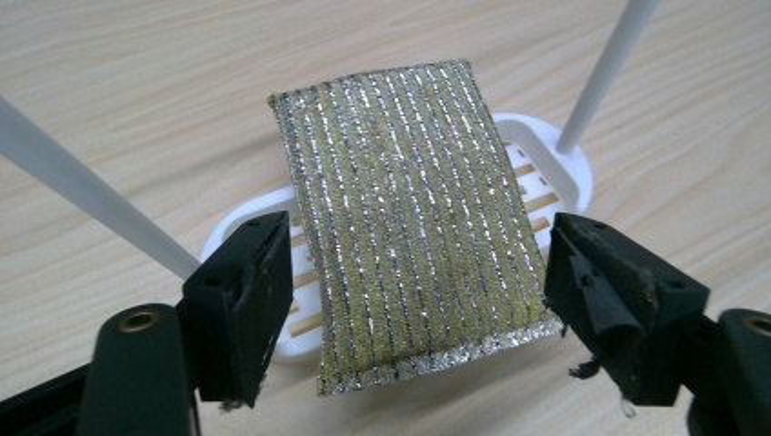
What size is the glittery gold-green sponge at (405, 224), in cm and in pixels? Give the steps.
Physical size ≈ 12.0 cm
Opposite edges: (367, 73), (441, 367)
Size in the image = √((441 - 367)² + (367 - 73)²) = 303 px
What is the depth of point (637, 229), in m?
0.181
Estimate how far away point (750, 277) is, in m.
0.169
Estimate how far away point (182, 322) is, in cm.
6.9
